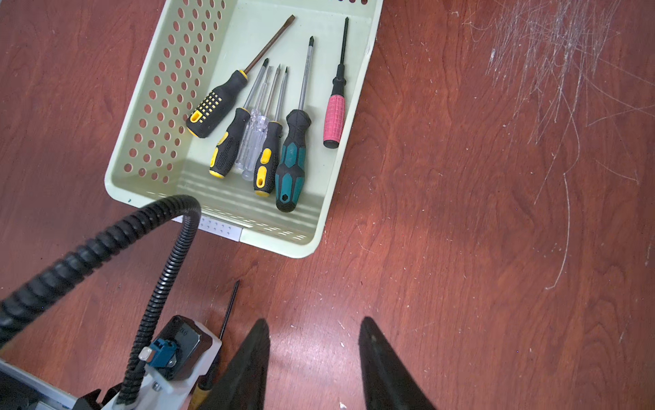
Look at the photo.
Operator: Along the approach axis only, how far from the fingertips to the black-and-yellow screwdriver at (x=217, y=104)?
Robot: 9.3 inches
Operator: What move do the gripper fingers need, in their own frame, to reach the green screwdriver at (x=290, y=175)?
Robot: Left 1.4 inches; up 0.1 inches; forward 6.8 inches
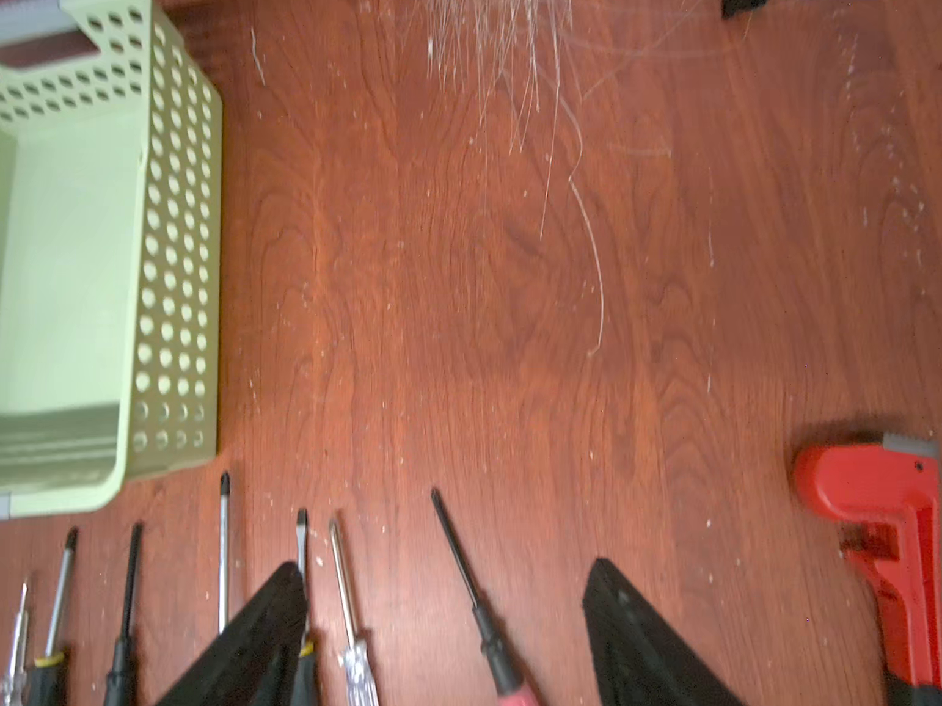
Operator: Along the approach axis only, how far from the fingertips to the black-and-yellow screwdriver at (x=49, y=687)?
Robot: 3.3 inches
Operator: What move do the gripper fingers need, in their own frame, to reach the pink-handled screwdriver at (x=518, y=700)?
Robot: Right 1.4 inches; down 6.8 inches; forward 2.4 inches
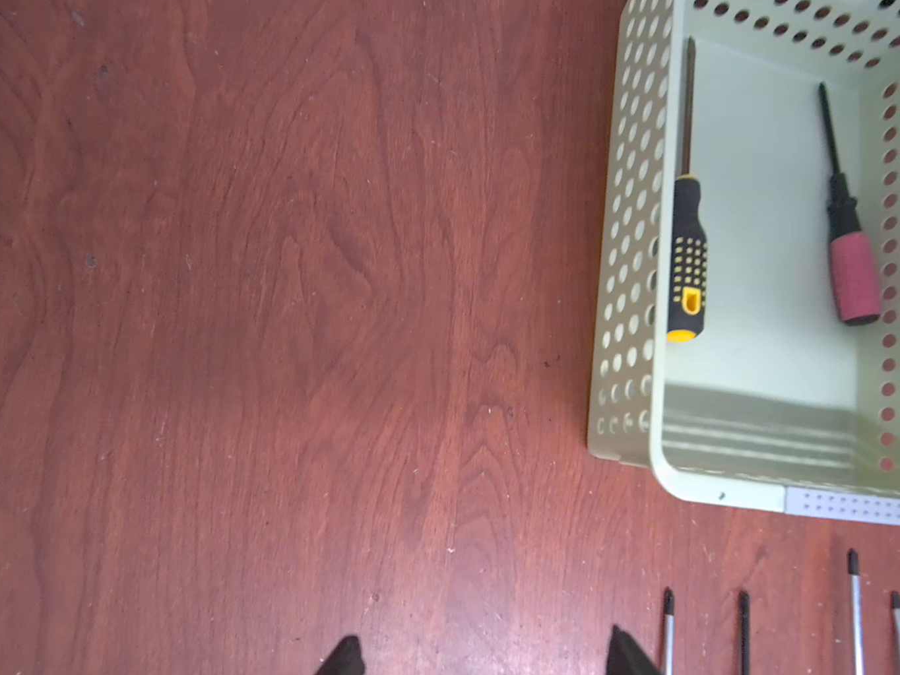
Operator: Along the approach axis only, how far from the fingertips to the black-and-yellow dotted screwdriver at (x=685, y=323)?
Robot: 7.0 inches
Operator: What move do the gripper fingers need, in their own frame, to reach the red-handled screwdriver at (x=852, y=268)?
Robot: Right 9.4 inches; up 0.9 inches; forward 9.1 inches
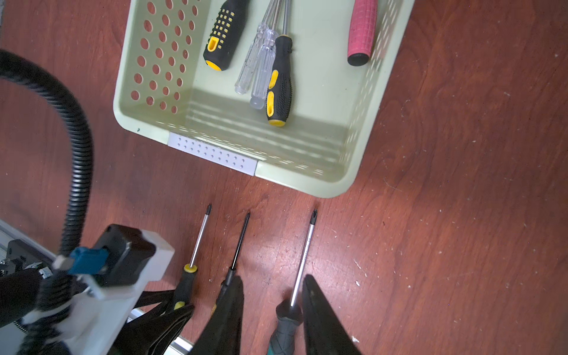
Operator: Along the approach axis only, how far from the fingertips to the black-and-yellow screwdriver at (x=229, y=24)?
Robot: 7.5 inches
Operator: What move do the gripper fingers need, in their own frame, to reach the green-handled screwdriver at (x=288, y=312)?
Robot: Right 0.4 inches; down 4.9 inches; forward 2.5 inches
